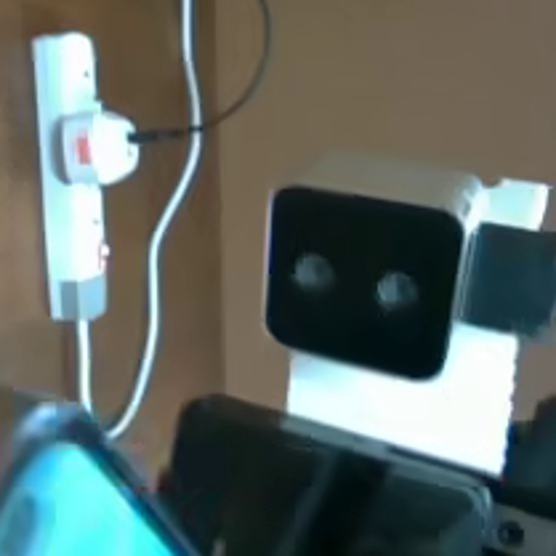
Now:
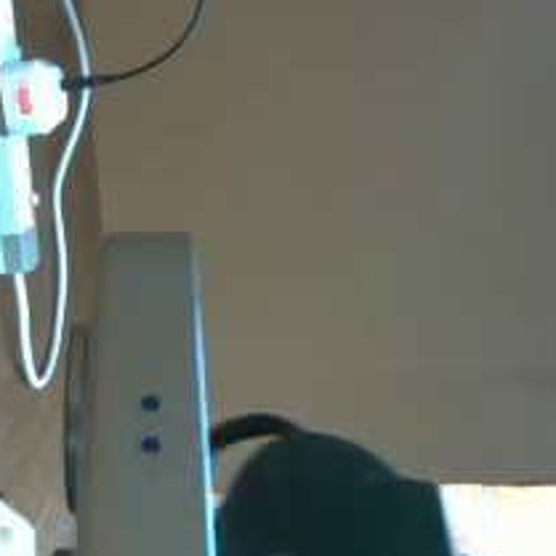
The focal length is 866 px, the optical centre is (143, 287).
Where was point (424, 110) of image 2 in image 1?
out of view
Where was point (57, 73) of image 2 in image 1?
[125, 125]
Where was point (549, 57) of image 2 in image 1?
out of view
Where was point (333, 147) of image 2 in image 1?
hidden
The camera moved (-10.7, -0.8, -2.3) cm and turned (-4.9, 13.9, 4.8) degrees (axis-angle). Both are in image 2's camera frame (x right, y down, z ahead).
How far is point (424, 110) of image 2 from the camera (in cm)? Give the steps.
In image 1: out of view, so can't triangulate
Estimated depth ≈ 94.2 cm
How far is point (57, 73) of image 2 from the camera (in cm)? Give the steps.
In image 1: (125, 125)
Lens distortion: small
Without the rotation = (125, 125) rotated by (4.9, -13.9, -4.8) degrees = (-111, 50)
Parallax in x = -111 - 57 = -168 px
Pixels from centre = -111 - 143 = -254 px
Depth = (focal length × move right - pixels from centre × move ahead) / parallax = (866 × (-10.7) - (-254) × (-2.3)) / (-168) = (-9266.2 - 584.2) / (-168) = -9850.4 / (-168) = 58.6 cm
